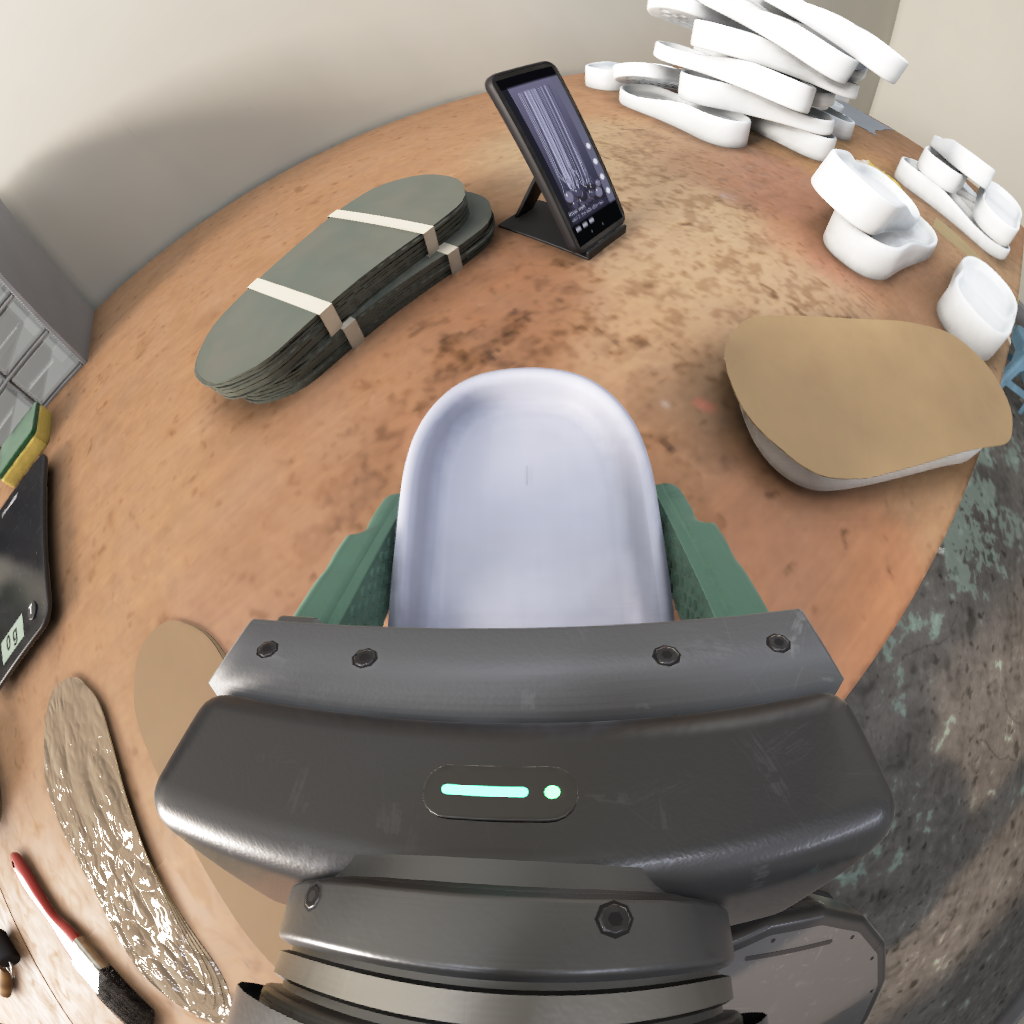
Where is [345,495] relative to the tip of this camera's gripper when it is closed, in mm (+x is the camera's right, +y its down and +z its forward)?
(-106, -10, 91)

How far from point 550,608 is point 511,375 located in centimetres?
8.3

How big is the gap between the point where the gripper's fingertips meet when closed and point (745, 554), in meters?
0.133

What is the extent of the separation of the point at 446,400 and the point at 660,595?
3.80 inches

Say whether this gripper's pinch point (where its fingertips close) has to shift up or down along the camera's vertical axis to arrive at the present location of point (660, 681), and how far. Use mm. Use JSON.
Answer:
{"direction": "down", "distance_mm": 26}

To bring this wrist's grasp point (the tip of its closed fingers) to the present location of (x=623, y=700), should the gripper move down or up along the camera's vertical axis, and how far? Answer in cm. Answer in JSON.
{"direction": "down", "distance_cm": 2.7}

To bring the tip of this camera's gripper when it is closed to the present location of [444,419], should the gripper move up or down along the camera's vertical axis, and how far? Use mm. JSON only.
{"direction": "up", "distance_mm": 33}

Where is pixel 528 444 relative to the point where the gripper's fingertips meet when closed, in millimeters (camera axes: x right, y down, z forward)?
(-1, -24, -5)

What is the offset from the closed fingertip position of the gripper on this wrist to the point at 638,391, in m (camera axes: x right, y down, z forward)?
(0.071, -0.075, 0.101)

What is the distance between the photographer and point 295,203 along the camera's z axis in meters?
0.430

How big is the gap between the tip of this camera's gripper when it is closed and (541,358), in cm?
15.5

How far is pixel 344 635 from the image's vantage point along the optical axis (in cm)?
7.7

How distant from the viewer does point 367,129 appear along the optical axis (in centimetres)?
53.0

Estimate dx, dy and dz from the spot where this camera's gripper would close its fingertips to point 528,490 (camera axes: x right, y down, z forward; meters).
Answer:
(-0.001, -0.007, -0.012)

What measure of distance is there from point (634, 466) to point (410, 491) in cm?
7.2

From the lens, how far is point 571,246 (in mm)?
306

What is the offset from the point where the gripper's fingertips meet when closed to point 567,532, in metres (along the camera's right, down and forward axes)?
(0.011, 0.006, -0.019)

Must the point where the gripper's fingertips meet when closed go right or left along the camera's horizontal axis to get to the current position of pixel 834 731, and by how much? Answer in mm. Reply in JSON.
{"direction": "right", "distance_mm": 39}

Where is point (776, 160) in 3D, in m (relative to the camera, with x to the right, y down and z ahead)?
(0.359, -0.477, 0.405)

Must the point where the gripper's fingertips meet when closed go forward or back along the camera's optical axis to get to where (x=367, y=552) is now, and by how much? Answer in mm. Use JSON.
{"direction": "back", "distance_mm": 36}
